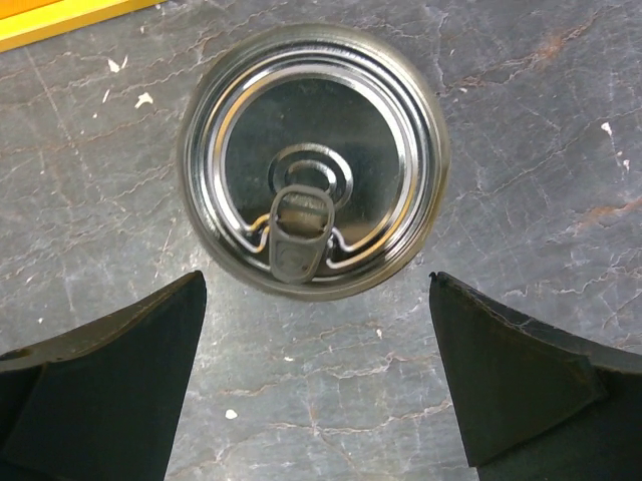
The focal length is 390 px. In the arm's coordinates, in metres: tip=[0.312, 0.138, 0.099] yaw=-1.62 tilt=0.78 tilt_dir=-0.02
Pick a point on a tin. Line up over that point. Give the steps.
Tin: at (315, 149)
Where the gripper would land: (316, 285)
Gap right in the image ≈ 0.001 m
Gap up in the image ≈ 0.047 m
Image right, in the arm's axes = (cos(yaw), sin(yaw)) = (cos(-1.62), sin(-1.62)) = (-0.049, -0.999)
Image up, in the arm's axes = (-sin(yaw), cos(yaw)) = (0.999, -0.049)
Move = gap right * image right + gap up * image up = 0.001 * (-0.049, -0.999) + 0.047 * (0.999, -0.049) = (0.047, -0.003) m
Goal = tip + move = (0.312, 0.138) + (0.047, -0.003) = (0.359, 0.135) m
Distance to move = sqrt(0.047^2 + (-0.003)^2) = 0.047 m
Already lined up (within 0.02 m)? 0.047 >= 0.02, so no
